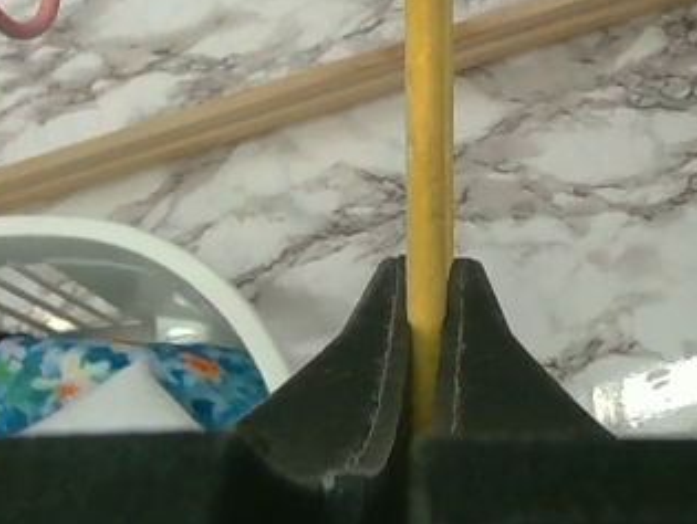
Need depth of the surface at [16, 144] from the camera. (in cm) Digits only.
67.9
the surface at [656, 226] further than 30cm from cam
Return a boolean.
true
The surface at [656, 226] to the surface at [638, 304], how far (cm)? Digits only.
5.0
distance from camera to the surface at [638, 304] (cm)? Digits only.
50.1
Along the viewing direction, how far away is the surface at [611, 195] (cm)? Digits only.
52.4
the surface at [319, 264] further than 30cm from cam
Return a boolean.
true
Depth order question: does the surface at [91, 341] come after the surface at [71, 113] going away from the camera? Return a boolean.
false
